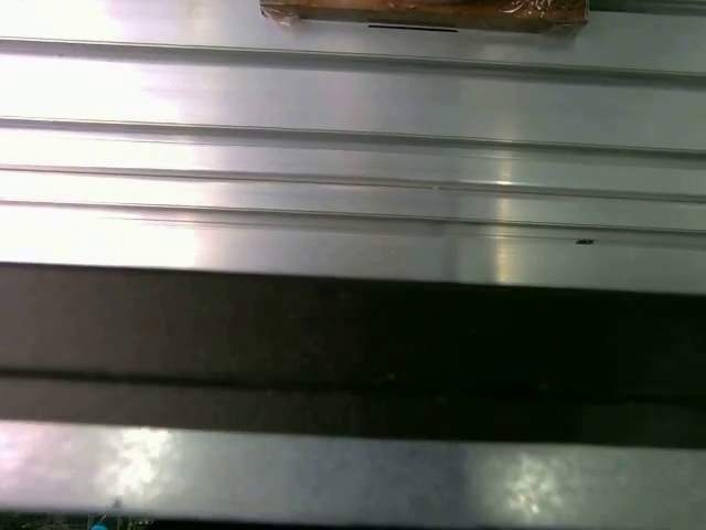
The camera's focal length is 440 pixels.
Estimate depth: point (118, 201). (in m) 0.216 metres
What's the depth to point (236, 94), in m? 0.213 metres
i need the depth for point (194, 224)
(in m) 0.217 metres
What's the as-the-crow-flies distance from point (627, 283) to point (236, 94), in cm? 21.5 centimetres
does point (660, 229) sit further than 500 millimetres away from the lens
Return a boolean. false
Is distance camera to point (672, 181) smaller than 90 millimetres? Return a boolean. false
